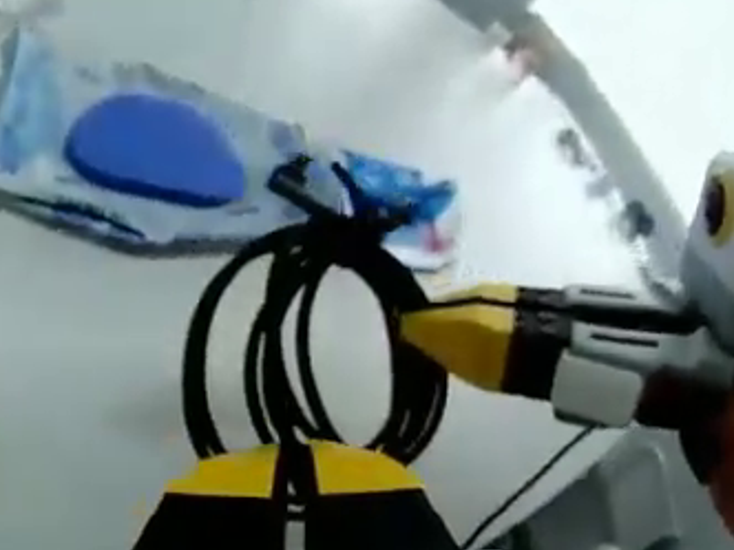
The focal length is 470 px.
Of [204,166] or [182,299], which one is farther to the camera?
[204,166]

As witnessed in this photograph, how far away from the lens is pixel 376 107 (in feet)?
1.604

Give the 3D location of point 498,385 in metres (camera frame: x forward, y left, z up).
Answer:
(0.161, -0.048, -0.039)

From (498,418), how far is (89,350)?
1.002 ft

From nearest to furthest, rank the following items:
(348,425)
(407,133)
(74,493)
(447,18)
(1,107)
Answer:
(74,493) < (1,107) < (348,425) < (407,133) < (447,18)

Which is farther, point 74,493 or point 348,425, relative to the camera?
point 348,425

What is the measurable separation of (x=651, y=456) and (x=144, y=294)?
1387 millimetres

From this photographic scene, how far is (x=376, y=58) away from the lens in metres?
0.571

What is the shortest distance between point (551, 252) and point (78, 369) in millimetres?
614

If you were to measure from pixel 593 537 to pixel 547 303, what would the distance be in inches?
49.73

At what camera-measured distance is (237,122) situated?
0.301 metres

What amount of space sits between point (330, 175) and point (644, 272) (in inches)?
47.80

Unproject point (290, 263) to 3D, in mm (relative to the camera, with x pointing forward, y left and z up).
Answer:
(160, 26, 4)

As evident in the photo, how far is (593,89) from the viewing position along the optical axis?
2.146 metres

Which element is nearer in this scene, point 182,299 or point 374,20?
point 182,299

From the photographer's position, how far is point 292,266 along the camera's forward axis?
0.160 metres

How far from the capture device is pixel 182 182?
24.5 cm

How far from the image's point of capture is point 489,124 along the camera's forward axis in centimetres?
75.6

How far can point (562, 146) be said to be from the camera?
3.788 ft

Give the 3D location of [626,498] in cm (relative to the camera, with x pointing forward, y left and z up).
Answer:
(113.6, -80.7, -66.1)

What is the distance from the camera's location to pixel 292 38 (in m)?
0.448

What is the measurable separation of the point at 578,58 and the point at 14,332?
2713mm

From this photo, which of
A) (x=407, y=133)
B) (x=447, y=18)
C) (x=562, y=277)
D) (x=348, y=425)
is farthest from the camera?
(x=447, y=18)
